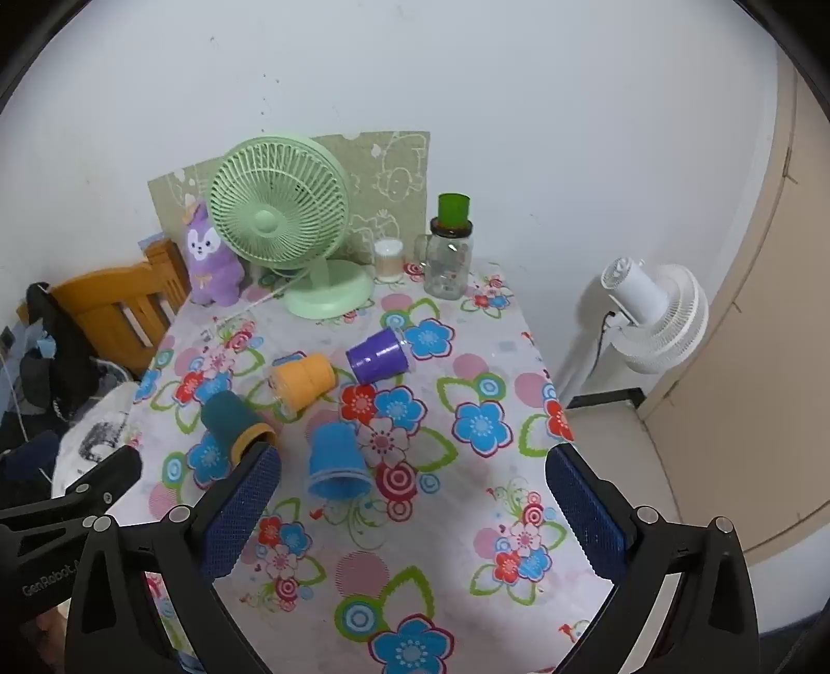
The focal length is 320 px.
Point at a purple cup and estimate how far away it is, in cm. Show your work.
Pixel: (376, 359)
Opposite edges: (351, 368), (404, 346)
Size in the image = √((404 - 351)² + (368 - 346)²) = 57 px
Physical size ≈ 7.5 cm
Distance from the camera = focal length × physical size / size in the image = 320 × 7.5 / 57 = 42.1 cm
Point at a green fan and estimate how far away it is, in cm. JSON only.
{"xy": [278, 202], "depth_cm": 34.5}
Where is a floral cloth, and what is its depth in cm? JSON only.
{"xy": [459, 565], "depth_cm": 28.5}
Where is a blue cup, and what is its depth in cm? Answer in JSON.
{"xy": [344, 459], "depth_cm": 30.6}
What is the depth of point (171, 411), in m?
0.40
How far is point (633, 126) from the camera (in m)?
0.43
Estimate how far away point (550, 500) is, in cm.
33.1
